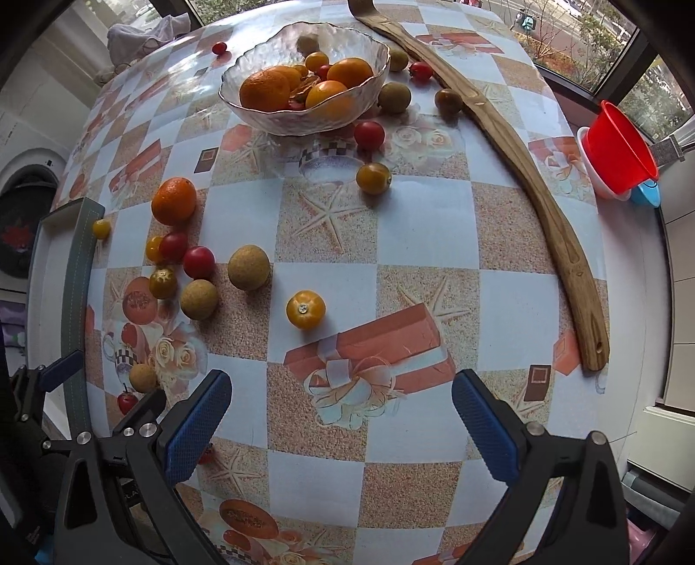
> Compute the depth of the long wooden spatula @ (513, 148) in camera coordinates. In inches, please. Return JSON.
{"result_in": 5.6}
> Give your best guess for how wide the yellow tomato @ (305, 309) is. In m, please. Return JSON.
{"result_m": 0.021}
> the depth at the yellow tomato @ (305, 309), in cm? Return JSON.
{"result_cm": 14.2}
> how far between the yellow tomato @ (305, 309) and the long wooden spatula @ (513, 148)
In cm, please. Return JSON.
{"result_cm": 18.5}
